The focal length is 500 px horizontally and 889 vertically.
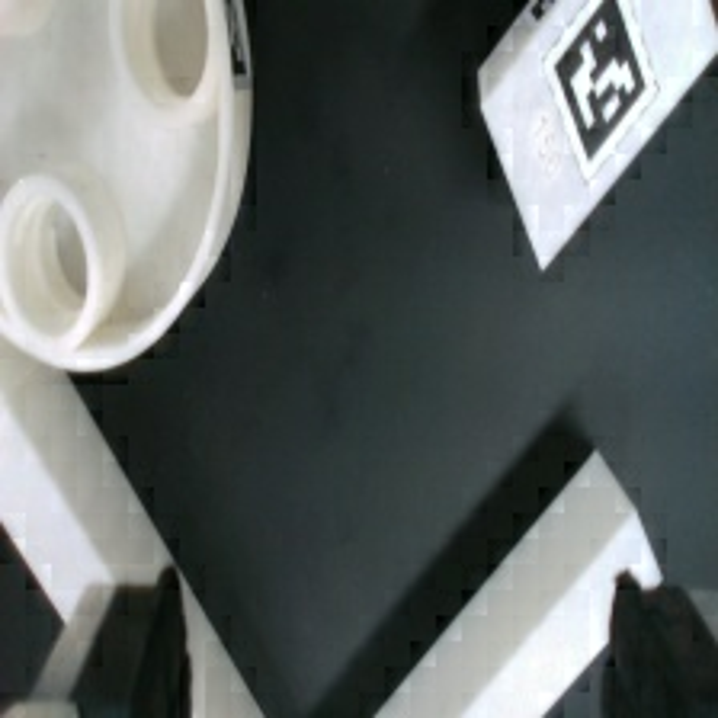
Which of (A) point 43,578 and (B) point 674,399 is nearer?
(A) point 43,578

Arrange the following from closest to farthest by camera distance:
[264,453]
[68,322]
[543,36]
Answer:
[543,36]
[68,322]
[264,453]

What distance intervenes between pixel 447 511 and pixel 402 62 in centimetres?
10.2

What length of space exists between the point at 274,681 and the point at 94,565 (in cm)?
8.0

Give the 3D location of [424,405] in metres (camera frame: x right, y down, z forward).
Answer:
(0.024, 0.012, 0.202)

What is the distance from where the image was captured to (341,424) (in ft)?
0.663

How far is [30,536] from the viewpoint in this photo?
0.172m

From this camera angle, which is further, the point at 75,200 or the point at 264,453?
the point at 264,453

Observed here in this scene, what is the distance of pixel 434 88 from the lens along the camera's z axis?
0.182m

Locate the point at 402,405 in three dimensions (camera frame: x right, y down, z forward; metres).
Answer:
(0.015, 0.012, 0.201)

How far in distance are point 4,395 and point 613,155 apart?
0.649ft

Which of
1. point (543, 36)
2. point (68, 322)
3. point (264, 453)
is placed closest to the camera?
point (543, 36)

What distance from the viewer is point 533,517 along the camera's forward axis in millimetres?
212

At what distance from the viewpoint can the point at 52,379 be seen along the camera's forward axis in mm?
186

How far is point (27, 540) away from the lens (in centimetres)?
17.2

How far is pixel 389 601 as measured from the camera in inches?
8.49

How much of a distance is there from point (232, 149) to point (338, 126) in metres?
0.043

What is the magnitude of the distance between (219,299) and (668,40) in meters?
0.156

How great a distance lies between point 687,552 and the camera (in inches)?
8.56

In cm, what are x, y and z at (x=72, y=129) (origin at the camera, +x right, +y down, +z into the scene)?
(-9.9, -4.3, 17.2)

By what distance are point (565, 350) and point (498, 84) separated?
0.077 m

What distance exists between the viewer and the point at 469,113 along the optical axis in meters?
0.184

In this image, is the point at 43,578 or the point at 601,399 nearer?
the point at 43,578
